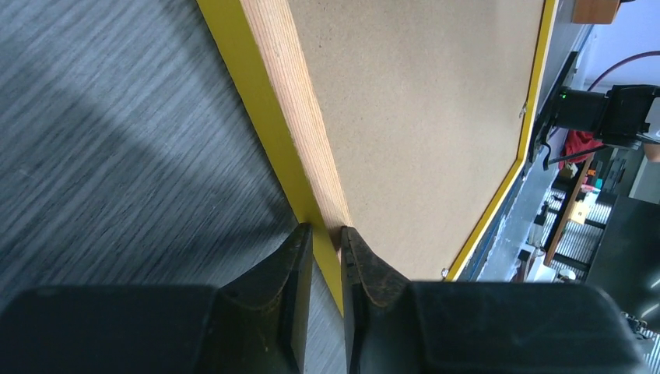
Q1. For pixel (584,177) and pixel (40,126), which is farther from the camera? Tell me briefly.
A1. Pixel (584,177), I'd say.

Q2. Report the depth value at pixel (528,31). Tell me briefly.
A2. Close to 31.8 cm.

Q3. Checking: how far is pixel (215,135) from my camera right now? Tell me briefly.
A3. Roughly 10.8 cm from the viewpoint.

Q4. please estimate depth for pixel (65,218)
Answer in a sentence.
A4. Pixel (65,218) sits about 8.3 cm away.

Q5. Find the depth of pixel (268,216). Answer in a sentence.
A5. That's 13.8 cm.

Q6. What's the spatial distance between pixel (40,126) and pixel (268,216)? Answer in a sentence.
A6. The distance is about 7.9 cm.

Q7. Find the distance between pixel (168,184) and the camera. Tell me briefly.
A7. Somewhere near 10.1 cm.

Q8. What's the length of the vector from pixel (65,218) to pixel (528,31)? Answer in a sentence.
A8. They're about 38.1 cm apart.

